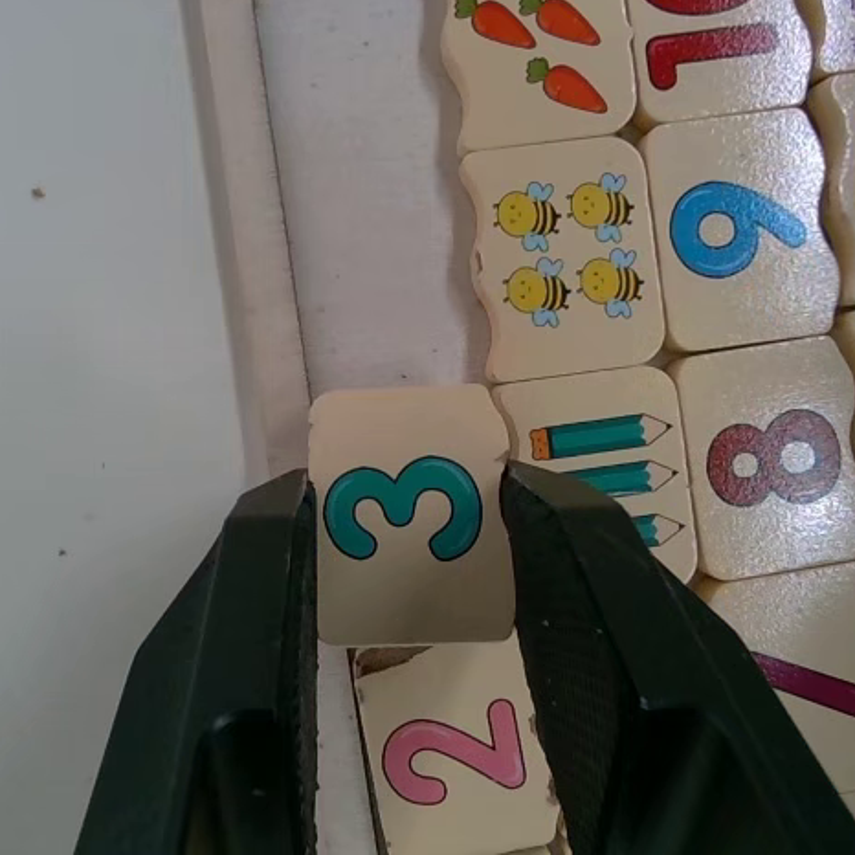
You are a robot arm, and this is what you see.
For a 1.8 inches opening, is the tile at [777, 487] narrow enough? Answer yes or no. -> Yes
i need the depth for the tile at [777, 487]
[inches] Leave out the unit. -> 4.3
